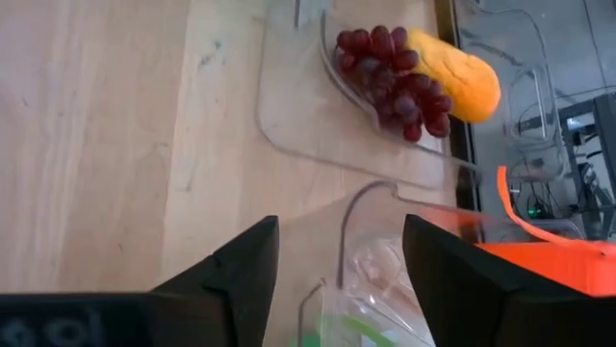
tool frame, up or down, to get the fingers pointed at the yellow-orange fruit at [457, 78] up
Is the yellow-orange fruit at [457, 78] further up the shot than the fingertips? yes
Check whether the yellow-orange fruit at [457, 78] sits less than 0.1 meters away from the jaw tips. no
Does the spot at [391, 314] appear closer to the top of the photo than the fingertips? no
